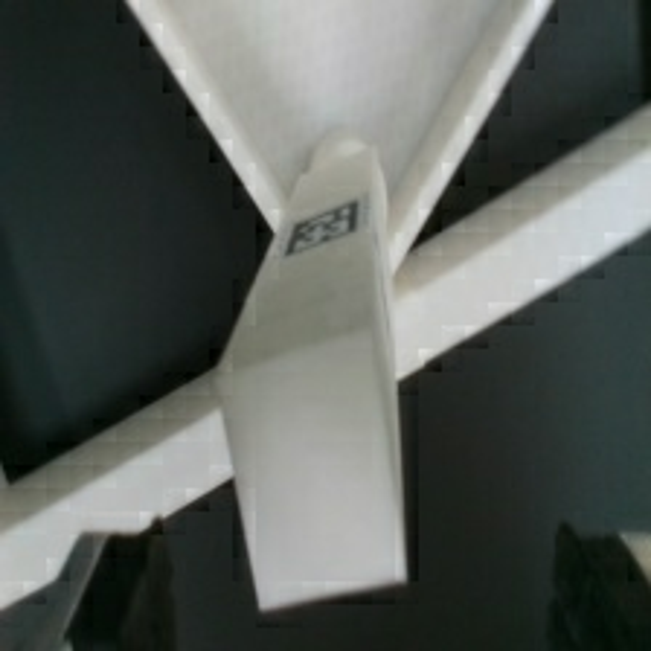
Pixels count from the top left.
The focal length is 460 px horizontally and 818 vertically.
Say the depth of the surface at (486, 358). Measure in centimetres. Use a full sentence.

The surface at (486, 358) has a depth from the camera of 24.7cm.

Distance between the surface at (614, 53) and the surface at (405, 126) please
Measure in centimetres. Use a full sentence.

The distance separating the surface at (614, 53) and the surface at (405, 126) is roughly 10.7cm.

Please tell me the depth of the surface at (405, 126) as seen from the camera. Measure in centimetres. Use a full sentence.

The depth of the surface at (405, 126) is 21.4cm.

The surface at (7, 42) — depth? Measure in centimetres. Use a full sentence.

In this image, the depth of the surface at (7, 42) is roughly 18.8cm.

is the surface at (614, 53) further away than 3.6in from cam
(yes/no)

Yes.

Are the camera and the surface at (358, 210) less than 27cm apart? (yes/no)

Yes.

